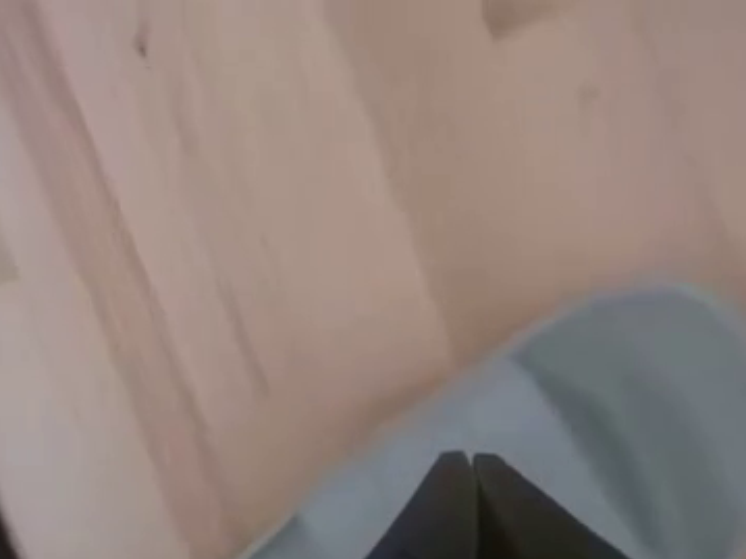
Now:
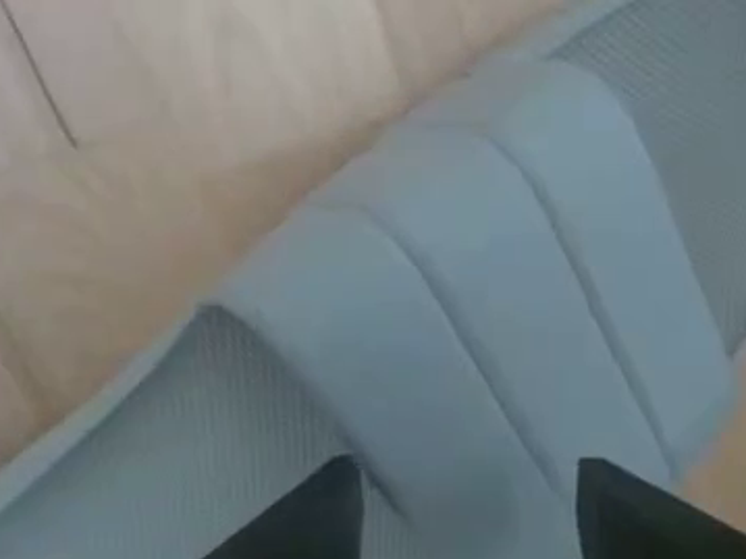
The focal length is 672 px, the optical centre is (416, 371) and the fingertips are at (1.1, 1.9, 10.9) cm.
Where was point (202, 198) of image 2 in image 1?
[334, 422]
